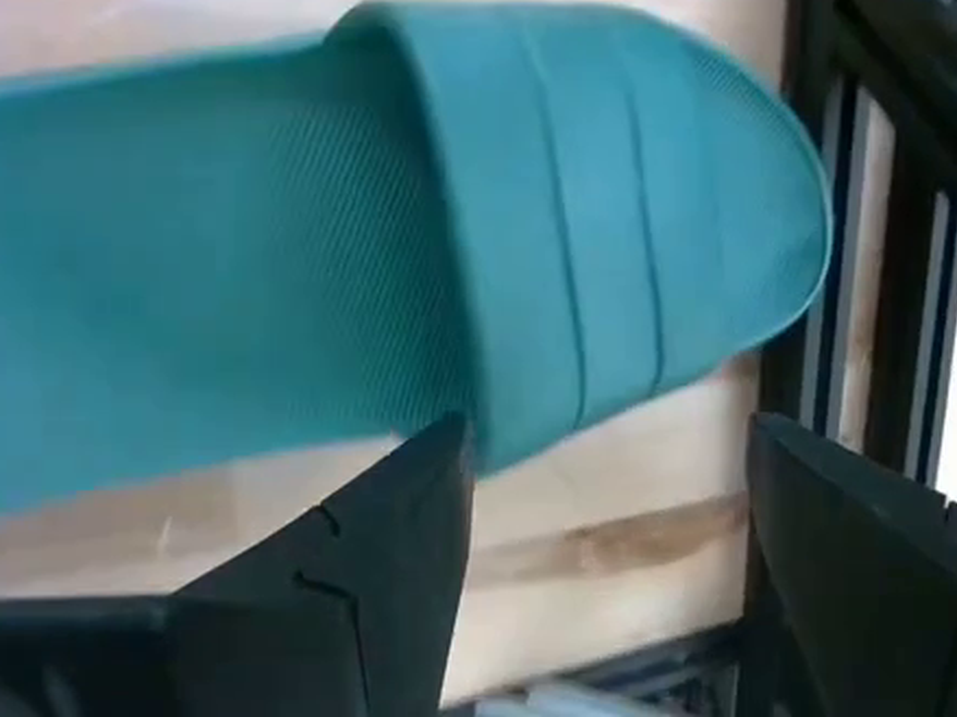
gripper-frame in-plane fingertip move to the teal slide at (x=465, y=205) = 0.028 m left, then 0.029 m up
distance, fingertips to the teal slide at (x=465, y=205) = 0.053 m
